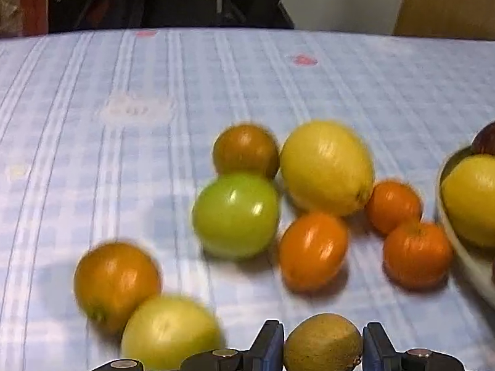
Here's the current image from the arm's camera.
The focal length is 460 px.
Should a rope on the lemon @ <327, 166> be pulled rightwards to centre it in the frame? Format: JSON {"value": "no"}
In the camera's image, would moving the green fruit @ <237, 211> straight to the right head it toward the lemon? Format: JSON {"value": "yes"}
